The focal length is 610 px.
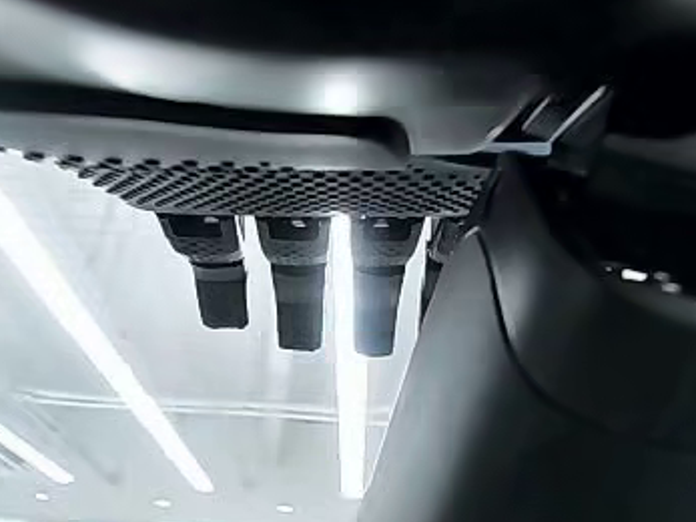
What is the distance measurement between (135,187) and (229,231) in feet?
0.187

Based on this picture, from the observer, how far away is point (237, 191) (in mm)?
91

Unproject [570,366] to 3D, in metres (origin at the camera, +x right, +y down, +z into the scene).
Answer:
(0.019, 0.009, 0.053)

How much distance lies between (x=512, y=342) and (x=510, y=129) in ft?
0.064

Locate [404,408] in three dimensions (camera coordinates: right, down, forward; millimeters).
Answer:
(6, 17, 69)

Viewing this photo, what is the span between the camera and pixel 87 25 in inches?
1.89

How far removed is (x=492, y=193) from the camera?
6.4cm

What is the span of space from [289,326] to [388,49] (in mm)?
148

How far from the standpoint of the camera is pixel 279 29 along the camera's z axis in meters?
0.049

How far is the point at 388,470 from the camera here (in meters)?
0.070

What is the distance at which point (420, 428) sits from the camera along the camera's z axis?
0.064m

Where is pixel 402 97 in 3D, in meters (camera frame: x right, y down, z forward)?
(0.005, -0.013, 0.053)

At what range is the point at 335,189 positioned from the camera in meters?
0.087

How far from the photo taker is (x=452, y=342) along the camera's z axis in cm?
6.1

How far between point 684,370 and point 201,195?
6.9 cm

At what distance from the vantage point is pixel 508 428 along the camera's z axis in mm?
56
